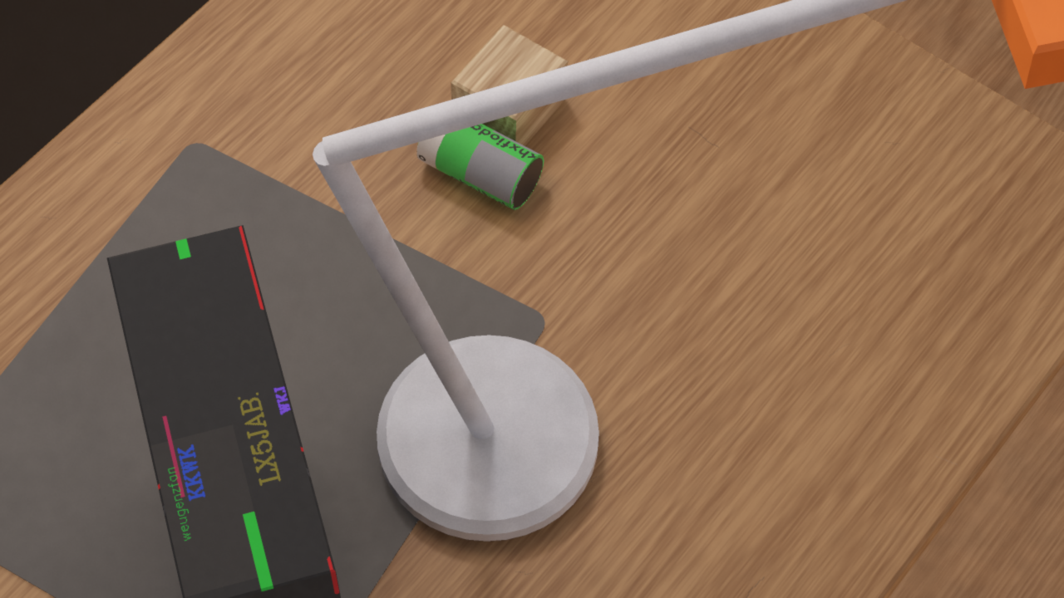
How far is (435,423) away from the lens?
974 millimetres

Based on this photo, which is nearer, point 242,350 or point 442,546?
point 242,350

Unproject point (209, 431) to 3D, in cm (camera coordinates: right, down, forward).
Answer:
(-12.4, 5.1, 75.4)

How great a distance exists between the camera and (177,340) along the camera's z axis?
0.77m

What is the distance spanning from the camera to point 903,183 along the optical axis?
3.520ft

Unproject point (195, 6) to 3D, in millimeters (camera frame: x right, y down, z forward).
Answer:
(-294, -257, 1717)

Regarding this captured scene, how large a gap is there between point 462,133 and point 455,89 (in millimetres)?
30

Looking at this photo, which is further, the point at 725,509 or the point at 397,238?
the point at 397,238

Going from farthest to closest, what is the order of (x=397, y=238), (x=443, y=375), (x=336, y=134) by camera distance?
1. (x=397, y=238)
2. (x=443, y=375)
3. (x=336, y=134)

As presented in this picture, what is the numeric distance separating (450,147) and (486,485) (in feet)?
0.64

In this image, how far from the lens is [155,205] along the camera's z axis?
3.472ft

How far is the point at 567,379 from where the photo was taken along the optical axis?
98.7cm

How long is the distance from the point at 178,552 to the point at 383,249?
154mm

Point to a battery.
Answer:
[485,163]

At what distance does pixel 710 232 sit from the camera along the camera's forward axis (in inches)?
41.54

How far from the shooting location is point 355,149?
2.432ft

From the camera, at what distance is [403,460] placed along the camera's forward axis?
0.96m

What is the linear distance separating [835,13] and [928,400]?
338 mm
